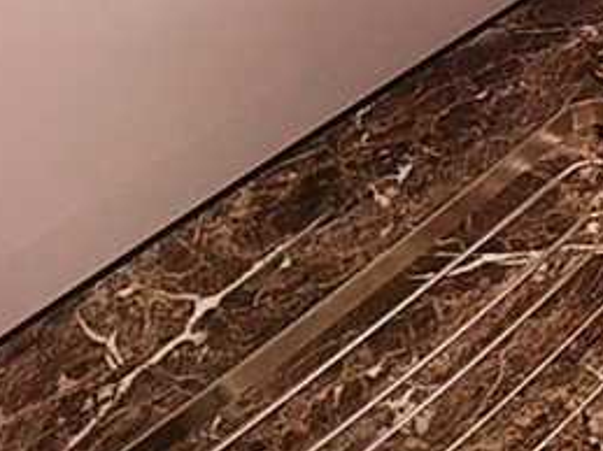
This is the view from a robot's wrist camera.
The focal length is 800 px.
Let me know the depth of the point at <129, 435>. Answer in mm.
444 mm
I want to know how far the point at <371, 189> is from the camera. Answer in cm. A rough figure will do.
54 cm
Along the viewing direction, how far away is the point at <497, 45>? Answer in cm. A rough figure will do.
62 cm
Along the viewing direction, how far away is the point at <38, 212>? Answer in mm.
545 mm
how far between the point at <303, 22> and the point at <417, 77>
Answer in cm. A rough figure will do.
10 cm
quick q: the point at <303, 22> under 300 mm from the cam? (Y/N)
N
